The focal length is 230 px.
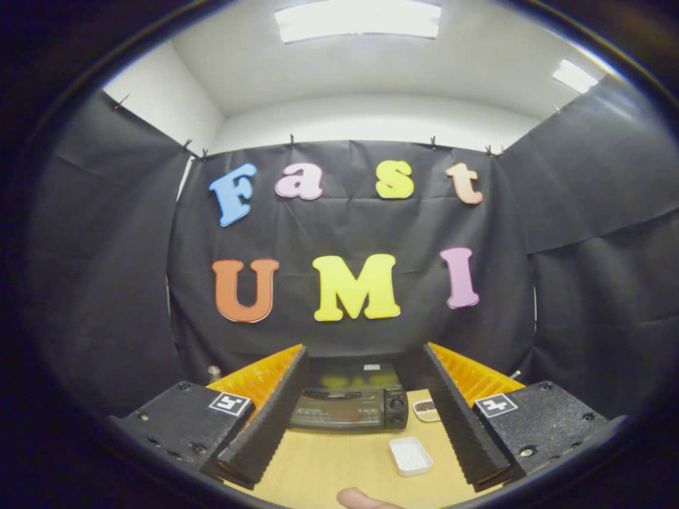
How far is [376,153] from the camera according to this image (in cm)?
111.6

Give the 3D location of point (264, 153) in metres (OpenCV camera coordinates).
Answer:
(-0.436, -0.645, 1.106)

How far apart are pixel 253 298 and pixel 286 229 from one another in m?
0.371

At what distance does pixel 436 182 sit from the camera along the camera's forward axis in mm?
1062

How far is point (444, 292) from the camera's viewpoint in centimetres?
87.5

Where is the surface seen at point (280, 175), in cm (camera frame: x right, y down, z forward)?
(-31.1, -45.6, 106.9)

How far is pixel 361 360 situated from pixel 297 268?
1.646 feet

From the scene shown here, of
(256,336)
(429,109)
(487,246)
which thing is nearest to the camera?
(256,336)

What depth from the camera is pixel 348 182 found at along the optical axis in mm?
1060

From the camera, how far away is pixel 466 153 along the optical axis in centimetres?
111.3

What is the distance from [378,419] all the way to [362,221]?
88.6 cm

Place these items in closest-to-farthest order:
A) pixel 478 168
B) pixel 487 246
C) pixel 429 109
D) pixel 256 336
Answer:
pixel 256 336, pixel 487 246, pixel 478 168, pixel 429 109

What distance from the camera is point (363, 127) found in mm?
1480

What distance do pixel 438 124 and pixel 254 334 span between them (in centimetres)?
204.4

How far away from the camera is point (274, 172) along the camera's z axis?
1074 millimetres

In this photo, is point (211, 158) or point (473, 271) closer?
point (473, 271)

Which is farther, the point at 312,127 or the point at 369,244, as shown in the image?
the point at 312,127

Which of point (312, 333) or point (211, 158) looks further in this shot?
point (211, 158)

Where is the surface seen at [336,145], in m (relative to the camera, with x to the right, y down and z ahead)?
(-0.037, -0.685, 1.123)

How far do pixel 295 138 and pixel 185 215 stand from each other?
30.88 inches

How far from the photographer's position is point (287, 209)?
1015mm

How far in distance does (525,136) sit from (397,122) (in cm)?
100.8

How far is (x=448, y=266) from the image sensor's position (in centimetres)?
90.5
